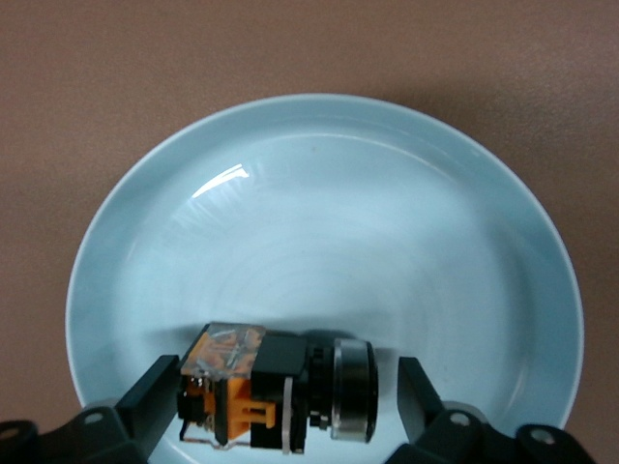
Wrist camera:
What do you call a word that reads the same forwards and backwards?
A palindrome
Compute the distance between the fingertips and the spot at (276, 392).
Distance from the claw tips to the spot at (276, 392) is estimated at 46 mm.
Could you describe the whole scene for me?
A pale blue round plate sits on a plain brown surface. Near its lower edge lies a small black and orange device with a clear cover and a silver-rimmed round end. Two black gripper fingers reach in from the bottom, one on either side of it.
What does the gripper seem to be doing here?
Picking up or placing a small device
